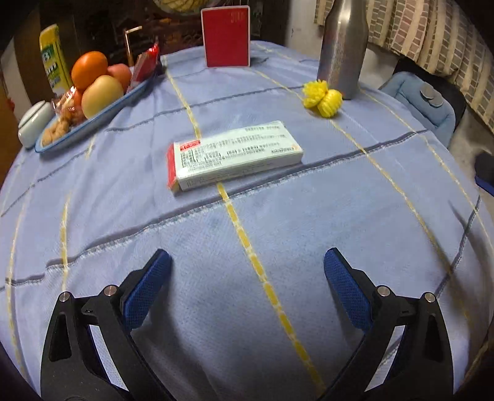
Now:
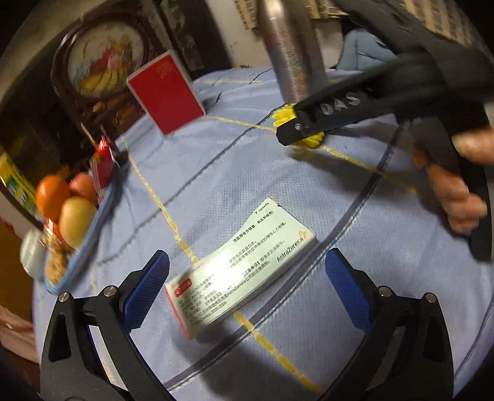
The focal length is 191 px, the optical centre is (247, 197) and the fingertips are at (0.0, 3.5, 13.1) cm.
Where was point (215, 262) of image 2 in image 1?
[225, 136]
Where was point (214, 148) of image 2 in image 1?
[246, 88]
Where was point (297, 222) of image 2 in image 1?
[293, 140]
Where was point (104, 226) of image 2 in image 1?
[124, 109]
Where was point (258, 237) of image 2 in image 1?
[263, 134]
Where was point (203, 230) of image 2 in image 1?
[218, 126]
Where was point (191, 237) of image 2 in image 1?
[207, 128]
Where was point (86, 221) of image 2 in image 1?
[112, 98]
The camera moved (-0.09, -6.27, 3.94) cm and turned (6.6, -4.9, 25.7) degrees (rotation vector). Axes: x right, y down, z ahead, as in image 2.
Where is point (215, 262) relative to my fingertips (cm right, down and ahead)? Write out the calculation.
Match in image 1: (225, 136)
Lens distortion: small
Corrected for the turn = (225, 136) rotated by (-6.6, 4.9, -25.7) degrees = (223, 171)
Disparity in y = 171 - 262 = -91 px
Pixels from centre = 171 - 197 = -26 px
Depth = (focal length · move down - pixels from centre · move ahead) / disparity = (191 · (-6.27) - (-26) · 3.94) / (-91) = (-1197.57 - (-102.44)) / (-91) = -1095.13 / (-91) = 12.0 cm
Right of the camera ≈ -2.1 cm
Down from the camera ≈ 4.3 cm
Offset = (right, down, depth) - fingertips = (-2.1, 4.3, 12.0) - (0.0, 3.5, 13.1) = (-2.1, 0.8, -1.1) cm
Between the fingers? maybe
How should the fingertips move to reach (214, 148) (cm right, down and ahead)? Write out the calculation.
Match in image 1: (246, 88)
Lens distortion: too large to triangulate
Depth by eye ≈ 23.9 cm
Right of the camera ≈ -4.3 cm
Down from the camera ≈ -6.4 cm
Offset = (right, down, depth) - fingertips = (-4.3, -6.4, 23.9) - (0.0, 3.5, 13.1) = (-4.3, -9.9, 10.8) cm
Between the fingers? no
